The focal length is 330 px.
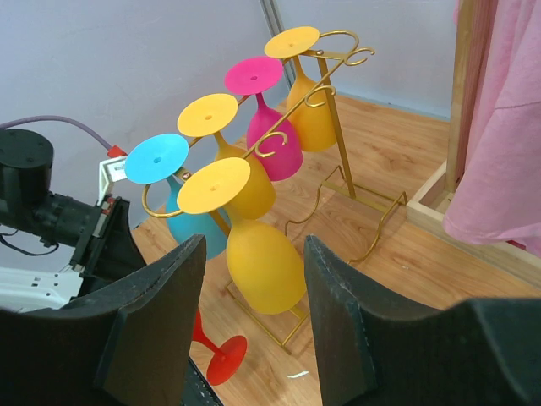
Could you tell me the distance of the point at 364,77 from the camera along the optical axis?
0.842 m

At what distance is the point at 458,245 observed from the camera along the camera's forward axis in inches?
20.61

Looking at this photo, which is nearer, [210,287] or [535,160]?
[535,160]

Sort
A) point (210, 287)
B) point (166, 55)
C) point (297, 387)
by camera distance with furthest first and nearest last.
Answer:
point (166, 55) → point (210, 287) → point (297, 387)

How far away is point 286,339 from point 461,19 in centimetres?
49.4

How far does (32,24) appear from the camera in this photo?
23.93 inches

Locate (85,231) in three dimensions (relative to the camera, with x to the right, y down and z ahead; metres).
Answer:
(-0.215, 0.036, 0.385)

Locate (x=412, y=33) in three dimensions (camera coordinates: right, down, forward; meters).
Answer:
(0.296, -0.344, 0.668)

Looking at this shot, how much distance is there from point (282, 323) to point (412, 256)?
0.244 meters

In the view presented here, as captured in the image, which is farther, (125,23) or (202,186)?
(125,23)

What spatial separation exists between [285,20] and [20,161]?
2.613 feet

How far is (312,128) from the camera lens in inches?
19.40

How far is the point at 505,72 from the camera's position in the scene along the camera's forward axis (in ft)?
1.053

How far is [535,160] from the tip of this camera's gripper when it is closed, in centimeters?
27.4

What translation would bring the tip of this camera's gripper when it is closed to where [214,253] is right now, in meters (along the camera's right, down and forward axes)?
(-0.069, 0.054, 0.312)

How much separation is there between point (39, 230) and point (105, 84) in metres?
0.464

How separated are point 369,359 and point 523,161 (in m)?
0.308

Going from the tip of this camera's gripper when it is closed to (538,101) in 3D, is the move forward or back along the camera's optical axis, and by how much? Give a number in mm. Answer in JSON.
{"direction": "forward", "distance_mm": 93}

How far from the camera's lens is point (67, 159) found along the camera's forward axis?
73.9cm

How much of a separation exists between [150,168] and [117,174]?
0.236 ft

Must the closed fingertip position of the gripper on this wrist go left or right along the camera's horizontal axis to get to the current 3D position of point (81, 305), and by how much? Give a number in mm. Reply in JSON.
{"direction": "left", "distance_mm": 34}

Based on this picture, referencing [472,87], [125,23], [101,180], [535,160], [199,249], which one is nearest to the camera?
[199,249]

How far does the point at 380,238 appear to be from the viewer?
1.933 ft

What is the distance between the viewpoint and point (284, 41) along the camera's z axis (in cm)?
44.3

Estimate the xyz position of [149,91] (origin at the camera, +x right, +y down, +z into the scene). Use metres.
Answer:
(-0.288, -0.265, 0.793)

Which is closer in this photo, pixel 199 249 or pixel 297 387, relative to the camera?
pixel 199 249

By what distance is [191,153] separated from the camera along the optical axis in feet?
3.042
